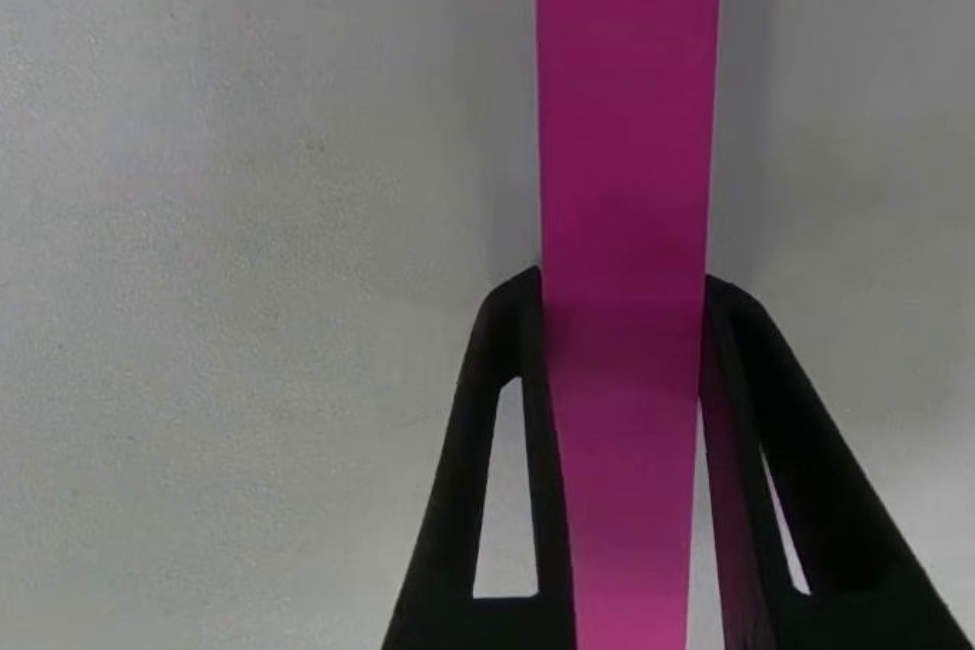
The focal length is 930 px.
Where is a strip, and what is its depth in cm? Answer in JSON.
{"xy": [629, 123], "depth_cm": 10.0}
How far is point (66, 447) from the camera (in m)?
0.13
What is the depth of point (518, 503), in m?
0.14
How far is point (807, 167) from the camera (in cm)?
11.9
